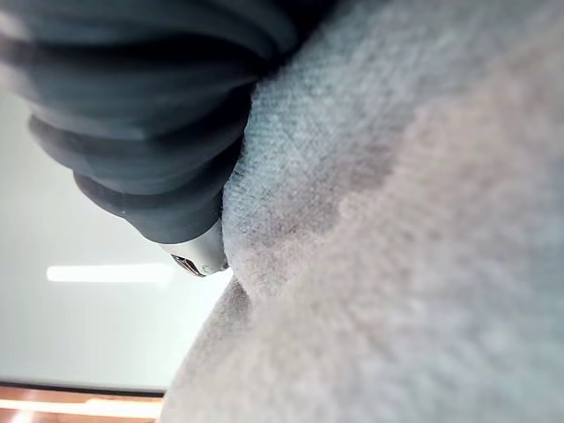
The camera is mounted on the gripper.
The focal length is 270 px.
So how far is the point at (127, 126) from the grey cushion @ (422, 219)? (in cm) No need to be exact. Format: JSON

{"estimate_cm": 5}

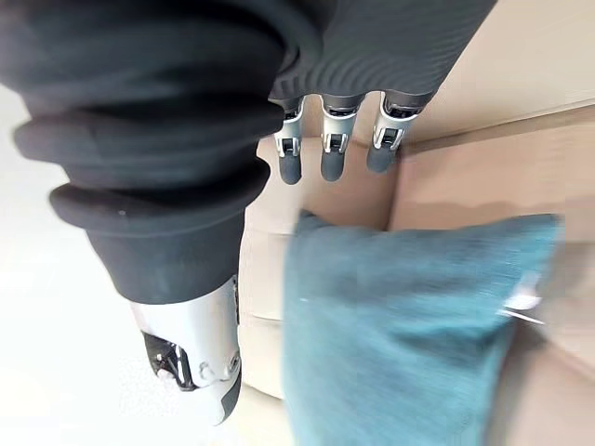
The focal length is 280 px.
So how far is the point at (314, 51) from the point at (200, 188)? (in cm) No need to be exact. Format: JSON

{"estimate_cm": 4}

